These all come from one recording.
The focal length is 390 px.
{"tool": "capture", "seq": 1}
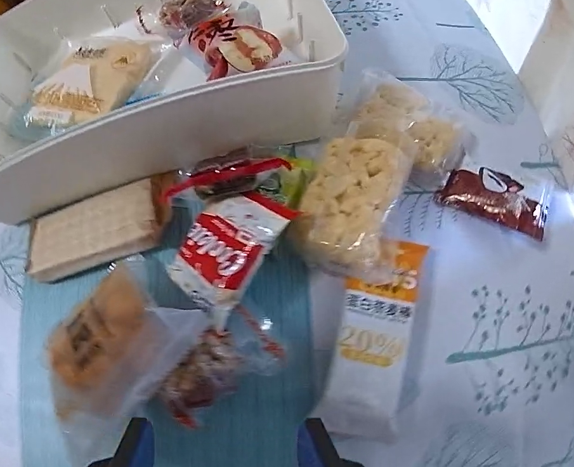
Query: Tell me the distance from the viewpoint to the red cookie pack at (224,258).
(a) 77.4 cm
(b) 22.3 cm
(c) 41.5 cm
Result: b
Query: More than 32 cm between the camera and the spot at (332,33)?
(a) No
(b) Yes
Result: a
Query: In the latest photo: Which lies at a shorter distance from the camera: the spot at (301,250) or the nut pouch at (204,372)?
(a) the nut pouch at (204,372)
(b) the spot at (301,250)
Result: a
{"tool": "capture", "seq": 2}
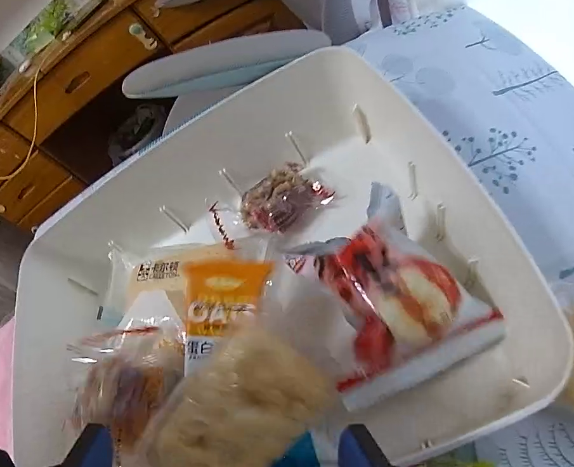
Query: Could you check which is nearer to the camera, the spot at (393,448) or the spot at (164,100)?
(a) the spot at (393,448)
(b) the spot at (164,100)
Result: a
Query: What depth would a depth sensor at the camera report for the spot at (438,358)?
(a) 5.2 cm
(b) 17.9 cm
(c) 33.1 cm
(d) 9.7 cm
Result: b
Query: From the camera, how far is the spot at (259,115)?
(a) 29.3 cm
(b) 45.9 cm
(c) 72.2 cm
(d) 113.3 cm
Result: a
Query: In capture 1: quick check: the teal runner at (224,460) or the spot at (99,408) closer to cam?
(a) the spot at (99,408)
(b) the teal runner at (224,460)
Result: a
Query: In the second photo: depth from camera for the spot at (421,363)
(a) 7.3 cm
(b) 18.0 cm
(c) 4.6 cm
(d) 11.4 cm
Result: b
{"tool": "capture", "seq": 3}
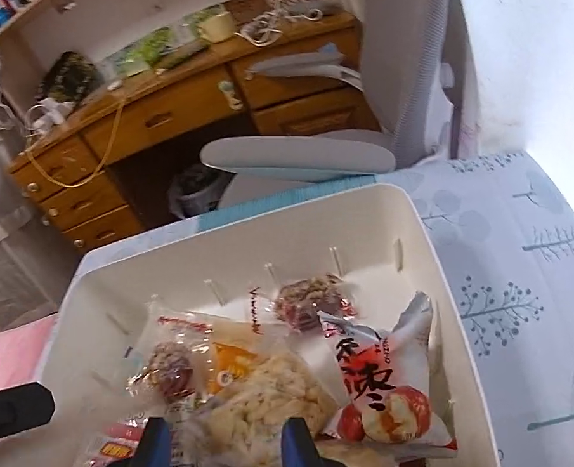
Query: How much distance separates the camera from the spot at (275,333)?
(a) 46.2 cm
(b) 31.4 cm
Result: b
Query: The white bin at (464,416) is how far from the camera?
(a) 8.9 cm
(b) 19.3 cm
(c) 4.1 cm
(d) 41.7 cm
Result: b
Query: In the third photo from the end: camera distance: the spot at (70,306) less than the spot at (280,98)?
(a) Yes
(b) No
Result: b
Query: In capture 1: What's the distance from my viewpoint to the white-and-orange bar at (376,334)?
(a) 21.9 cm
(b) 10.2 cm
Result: a
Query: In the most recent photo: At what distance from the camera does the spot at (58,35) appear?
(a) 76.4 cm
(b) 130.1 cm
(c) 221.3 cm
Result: b
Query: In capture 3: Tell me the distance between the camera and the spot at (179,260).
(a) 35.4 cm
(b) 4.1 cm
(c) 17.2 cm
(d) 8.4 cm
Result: a
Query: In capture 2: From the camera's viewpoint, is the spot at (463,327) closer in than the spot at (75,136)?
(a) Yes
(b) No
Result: a
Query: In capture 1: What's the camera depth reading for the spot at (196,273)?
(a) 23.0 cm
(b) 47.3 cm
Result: a
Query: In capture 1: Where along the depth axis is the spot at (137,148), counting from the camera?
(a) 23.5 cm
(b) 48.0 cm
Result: a
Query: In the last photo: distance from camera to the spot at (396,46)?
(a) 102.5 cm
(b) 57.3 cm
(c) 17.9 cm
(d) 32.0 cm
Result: b
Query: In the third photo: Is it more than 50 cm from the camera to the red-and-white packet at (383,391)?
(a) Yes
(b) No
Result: b
